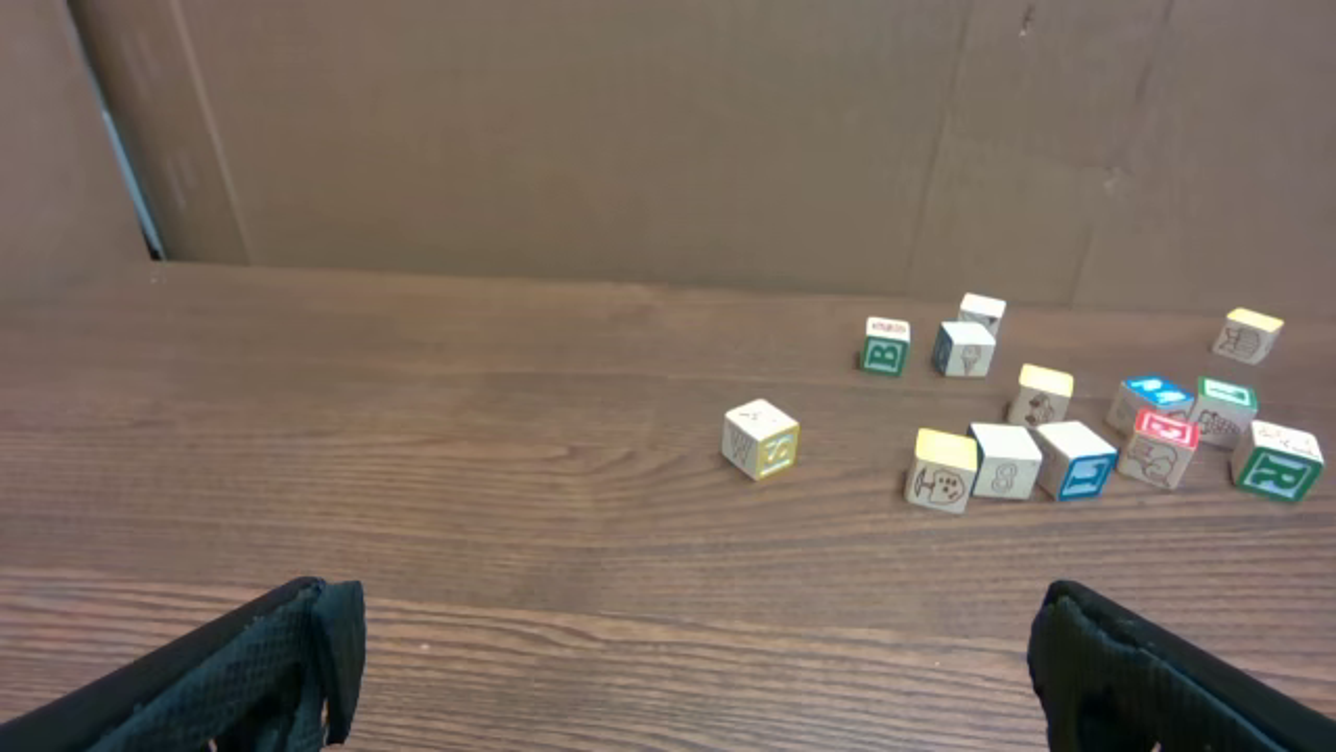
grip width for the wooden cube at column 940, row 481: 30mm
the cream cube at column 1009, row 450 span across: 31mm
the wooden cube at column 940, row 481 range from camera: 357mm
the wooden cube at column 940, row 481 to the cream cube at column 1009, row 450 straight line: 43mm
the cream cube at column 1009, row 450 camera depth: 363mm
